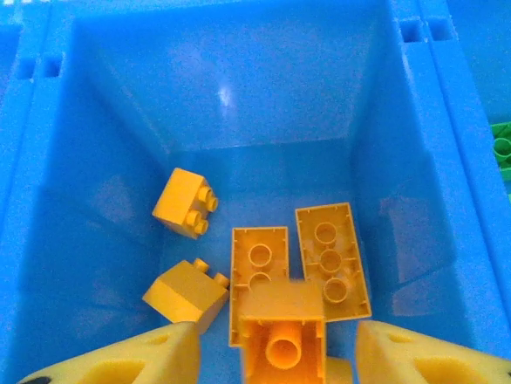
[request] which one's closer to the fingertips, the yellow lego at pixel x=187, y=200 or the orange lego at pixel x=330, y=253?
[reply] orange lego
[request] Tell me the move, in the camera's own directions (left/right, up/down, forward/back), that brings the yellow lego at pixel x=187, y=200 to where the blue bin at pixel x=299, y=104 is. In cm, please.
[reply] 6.5 to the right, 5.5 up and 0.1 back
